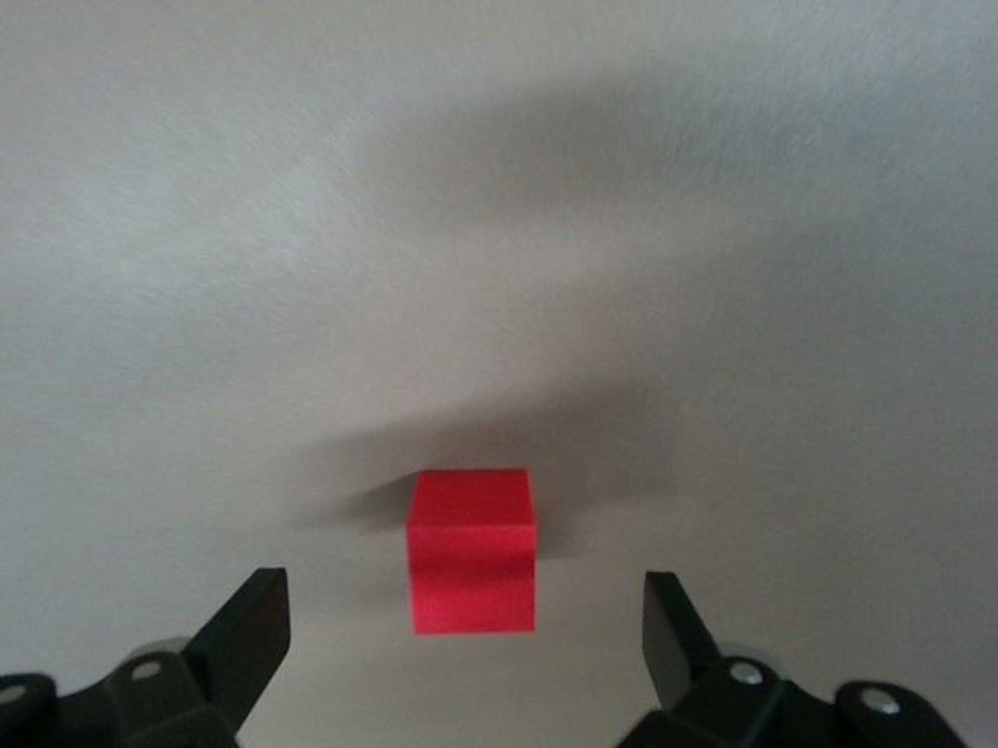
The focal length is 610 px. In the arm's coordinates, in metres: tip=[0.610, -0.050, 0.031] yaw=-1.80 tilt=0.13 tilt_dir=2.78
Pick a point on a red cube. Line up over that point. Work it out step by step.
Red cube: at (474, 555)
Where the gripper would land: (465, 608)
Offset right in the picture ≈ 0.003 m
Offset up in the picture ≈ 0.018 m
Picture right, in the arm's axes = (cos(yaw), sin(yaw)) = (cos(-1.80), sin(-1.80)) = (-0.227, -0.974)
Picture up, in the arm's axes = (-sin(yaw), cos(yaw)) = (0.974, -0.227)
Move = offset right · picture right + offset up · picture up = 0.003 · (-0.227, -0.974) + 0.018 · (0.974, -0.227) = (0.017, -0.007) m
Target = tip + move = (0.610, -0.050) + (0.017, -0.007) = (0.627, -0.057) m
Length of the move = √(0.017² + (-0.007)²) = 0.018 m
Lined up before moving (within 0.02 m)? 0.018 < 0.02, so yes
